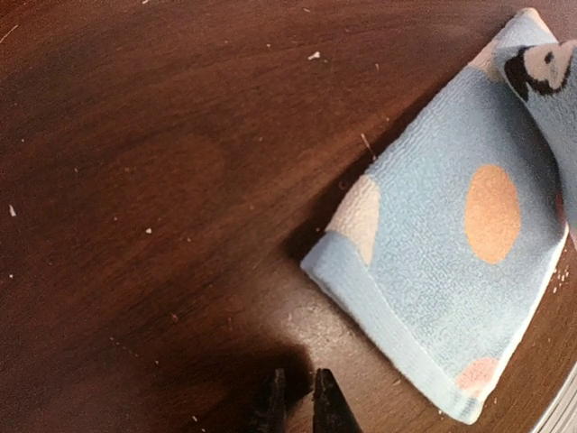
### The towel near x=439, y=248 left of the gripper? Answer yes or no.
no

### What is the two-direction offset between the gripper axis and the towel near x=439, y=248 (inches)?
2.1 inches right / 1.3 inches up

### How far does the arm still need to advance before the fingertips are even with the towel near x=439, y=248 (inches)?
1.3 inches

